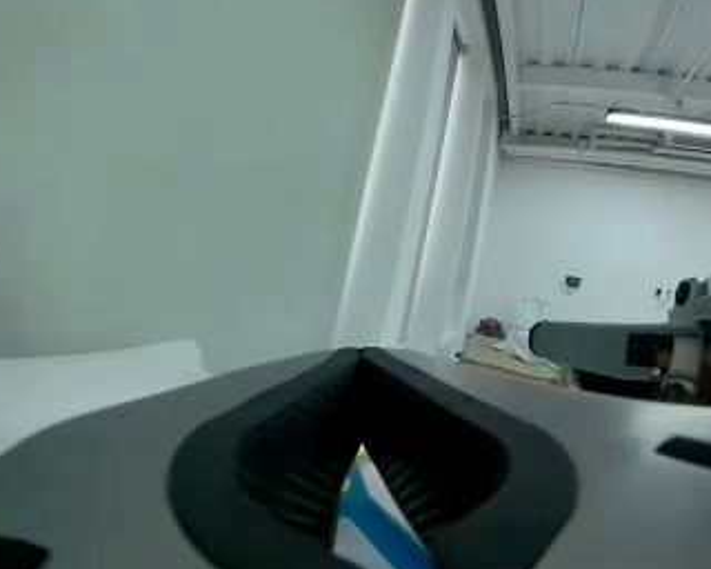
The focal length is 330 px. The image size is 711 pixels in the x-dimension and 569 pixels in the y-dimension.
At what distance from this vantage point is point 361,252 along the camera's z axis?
1.204 metres

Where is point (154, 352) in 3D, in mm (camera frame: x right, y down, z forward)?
(-271, 104, 433)

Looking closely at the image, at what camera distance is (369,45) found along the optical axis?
940 millimetres

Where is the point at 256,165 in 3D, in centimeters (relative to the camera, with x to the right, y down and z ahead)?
(-21.9, -25.3, 68.3)

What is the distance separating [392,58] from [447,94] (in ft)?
3.050

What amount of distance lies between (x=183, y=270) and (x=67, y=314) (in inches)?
8.63

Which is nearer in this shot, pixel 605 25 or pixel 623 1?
pixel 623 1

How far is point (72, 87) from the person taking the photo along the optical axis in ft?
1.051

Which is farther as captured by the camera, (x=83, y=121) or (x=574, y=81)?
(x=574, y=81)

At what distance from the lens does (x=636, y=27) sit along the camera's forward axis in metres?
1.457

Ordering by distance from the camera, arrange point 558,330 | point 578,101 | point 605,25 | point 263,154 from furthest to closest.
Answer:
point 578,101, point 605,25, point 263,154, point 558,330

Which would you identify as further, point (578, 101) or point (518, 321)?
point (518, 321)

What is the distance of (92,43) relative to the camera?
315mm

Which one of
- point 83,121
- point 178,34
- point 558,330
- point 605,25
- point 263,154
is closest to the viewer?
point 558,330

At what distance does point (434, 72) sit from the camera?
3.598 feet

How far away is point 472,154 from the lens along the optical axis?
1944 millimetres

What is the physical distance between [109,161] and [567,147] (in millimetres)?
3987

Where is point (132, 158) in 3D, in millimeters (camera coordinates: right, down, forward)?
(-352, -178, 439)

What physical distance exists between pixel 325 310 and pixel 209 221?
1.887ft

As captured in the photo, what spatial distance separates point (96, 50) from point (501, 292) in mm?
3992

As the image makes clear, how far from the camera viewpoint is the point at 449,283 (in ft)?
6.685

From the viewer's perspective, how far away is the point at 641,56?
5.634 ft

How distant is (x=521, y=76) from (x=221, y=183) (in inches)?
112.01
